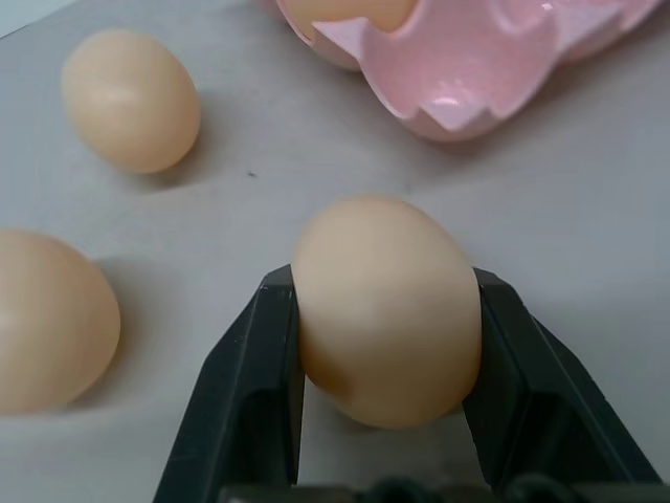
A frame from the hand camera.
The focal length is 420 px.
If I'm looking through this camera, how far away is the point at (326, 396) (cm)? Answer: 7.8 cm
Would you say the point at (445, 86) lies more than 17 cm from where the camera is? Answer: no
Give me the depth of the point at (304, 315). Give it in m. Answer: 0.075 m
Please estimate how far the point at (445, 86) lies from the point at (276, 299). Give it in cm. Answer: 8.7 cm
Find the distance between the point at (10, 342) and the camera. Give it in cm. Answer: 8.0 cm
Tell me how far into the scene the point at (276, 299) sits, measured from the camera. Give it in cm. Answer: 7.7 cm
